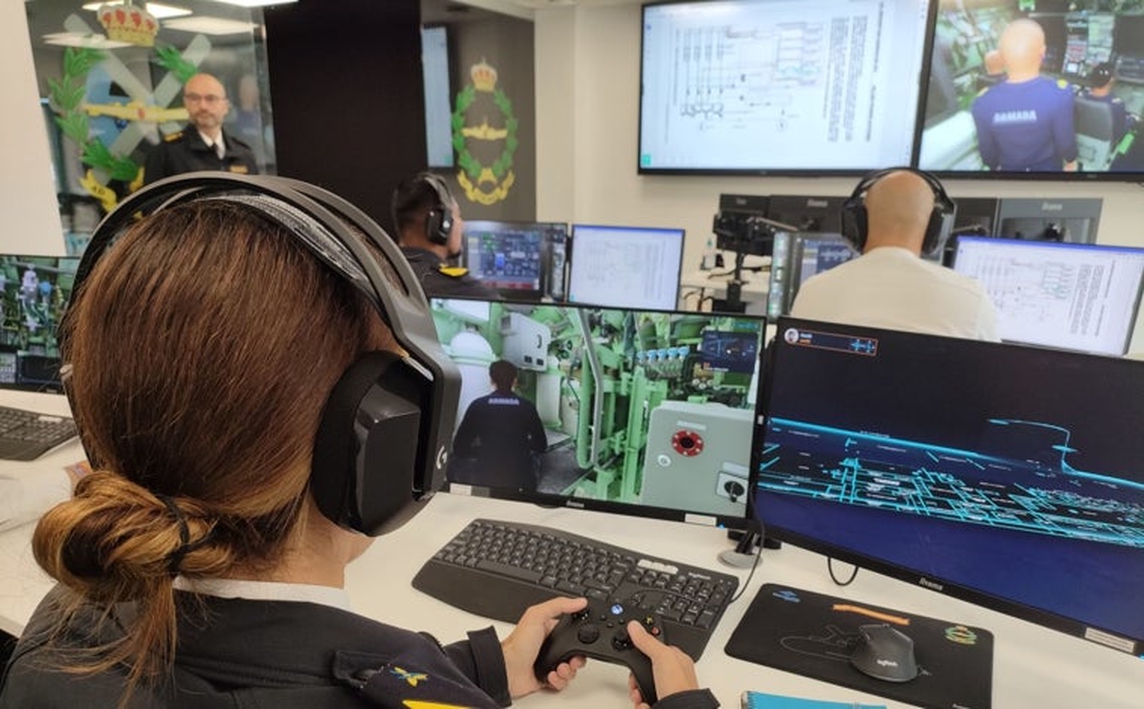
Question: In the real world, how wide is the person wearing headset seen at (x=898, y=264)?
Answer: About 0.40 meters, judging by the image.

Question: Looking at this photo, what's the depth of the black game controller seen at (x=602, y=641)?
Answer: Maybe 1.05 meters.

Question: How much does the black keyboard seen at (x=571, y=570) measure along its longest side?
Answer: I'd say 0.39 meters.

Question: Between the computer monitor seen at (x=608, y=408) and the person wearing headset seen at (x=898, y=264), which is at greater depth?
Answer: The more distant is the person wearing headset.

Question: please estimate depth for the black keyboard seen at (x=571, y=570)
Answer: It's about 1.19 meters away.

